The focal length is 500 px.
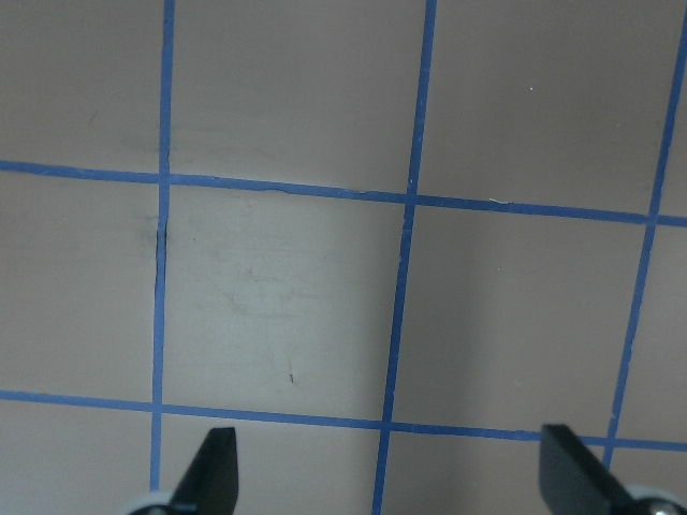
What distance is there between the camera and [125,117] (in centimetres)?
47.1

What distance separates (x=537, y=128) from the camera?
0.474 meters

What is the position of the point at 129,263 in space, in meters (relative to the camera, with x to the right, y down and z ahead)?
(-0.217, 0.007, 0.493)

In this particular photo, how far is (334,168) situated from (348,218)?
0.163ft

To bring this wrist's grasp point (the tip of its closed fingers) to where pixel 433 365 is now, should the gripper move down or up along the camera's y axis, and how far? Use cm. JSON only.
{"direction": "down", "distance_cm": 5.4}

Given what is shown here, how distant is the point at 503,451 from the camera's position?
0.527 meters

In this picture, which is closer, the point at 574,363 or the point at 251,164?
the point at 251,164

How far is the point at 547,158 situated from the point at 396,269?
0.595 feet

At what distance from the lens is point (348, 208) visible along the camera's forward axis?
486 millimetres

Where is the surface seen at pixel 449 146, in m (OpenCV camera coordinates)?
(0.097, -0.106, 0.477)

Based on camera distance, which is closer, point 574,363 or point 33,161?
point 33,161

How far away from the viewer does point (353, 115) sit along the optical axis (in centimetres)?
47.2

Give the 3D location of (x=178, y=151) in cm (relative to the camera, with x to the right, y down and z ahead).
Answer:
(-16.2, -10.1, 47.6)

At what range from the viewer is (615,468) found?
0.531 metres

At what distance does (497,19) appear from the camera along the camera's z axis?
45.9 cm

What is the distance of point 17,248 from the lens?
49.0 cm

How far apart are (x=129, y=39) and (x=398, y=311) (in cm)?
36.4

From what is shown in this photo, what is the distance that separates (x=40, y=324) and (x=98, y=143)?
19.4 cm

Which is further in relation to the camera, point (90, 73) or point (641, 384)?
point (641, 384)

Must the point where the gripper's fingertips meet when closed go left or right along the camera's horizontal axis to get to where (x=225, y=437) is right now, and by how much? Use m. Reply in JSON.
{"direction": "left", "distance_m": 0.046}

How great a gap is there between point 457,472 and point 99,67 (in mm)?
542

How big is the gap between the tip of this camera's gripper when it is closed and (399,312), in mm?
345

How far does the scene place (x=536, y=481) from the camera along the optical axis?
533 millimetres

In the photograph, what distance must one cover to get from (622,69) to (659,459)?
1.336ft

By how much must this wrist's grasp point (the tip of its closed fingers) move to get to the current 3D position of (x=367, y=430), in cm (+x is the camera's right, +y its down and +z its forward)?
(0.9, 12.5, 36.2)
